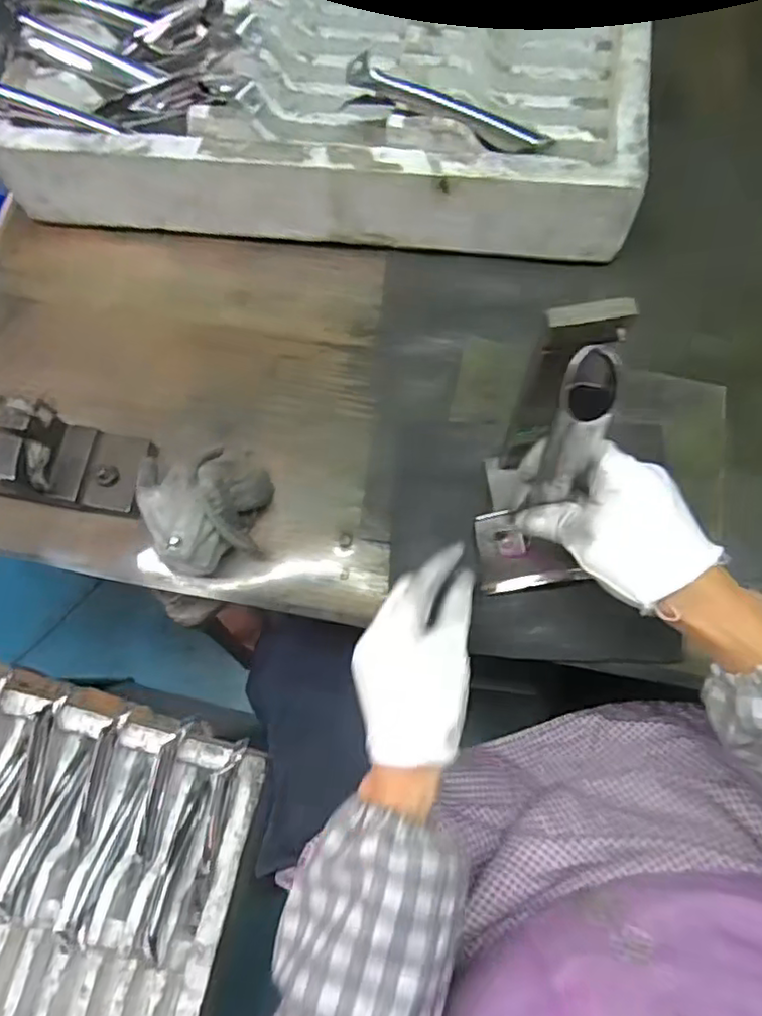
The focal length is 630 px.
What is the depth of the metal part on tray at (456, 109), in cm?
49.7
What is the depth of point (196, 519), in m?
0.444
